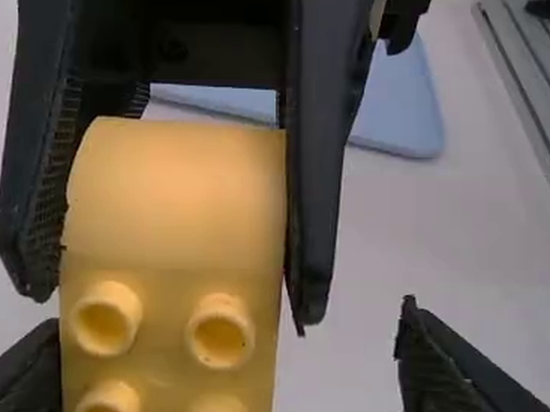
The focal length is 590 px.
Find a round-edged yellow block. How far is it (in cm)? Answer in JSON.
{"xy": [176, 203], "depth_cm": 7.8}
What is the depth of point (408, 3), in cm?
14.1
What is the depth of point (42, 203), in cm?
7.7
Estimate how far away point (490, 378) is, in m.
0.069
